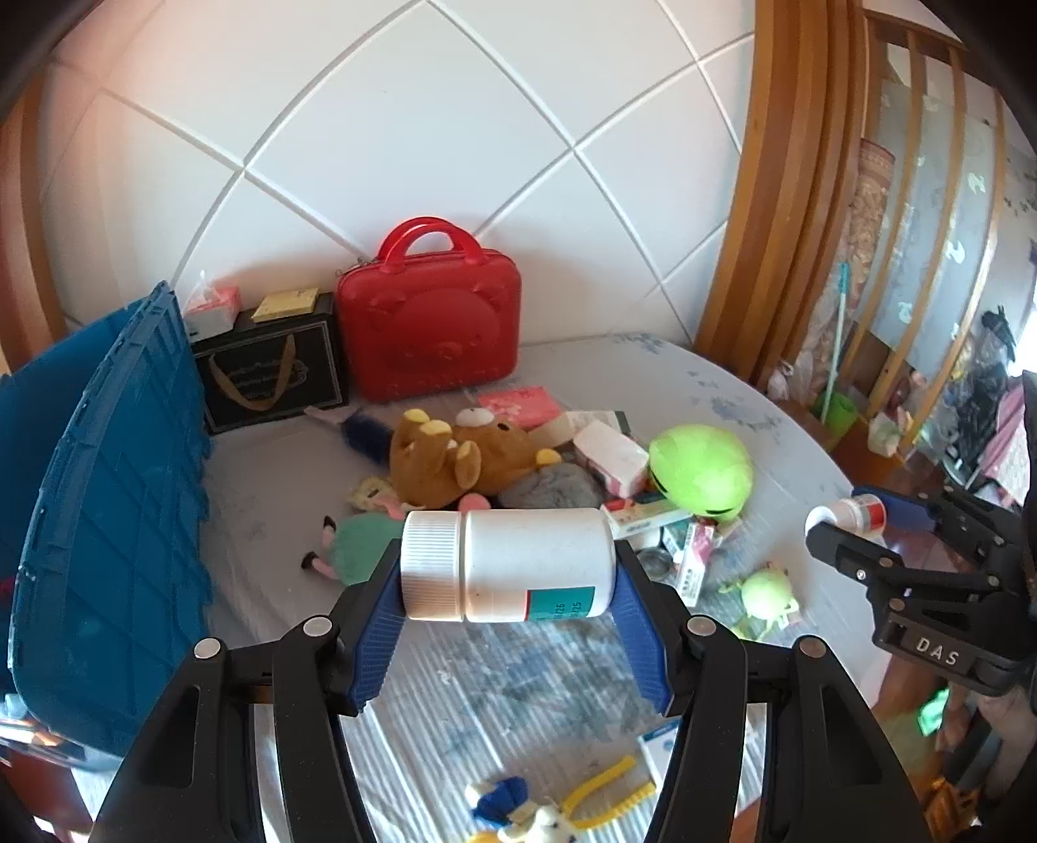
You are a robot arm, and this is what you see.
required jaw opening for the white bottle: 3 cm
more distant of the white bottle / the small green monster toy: the small green monster toy
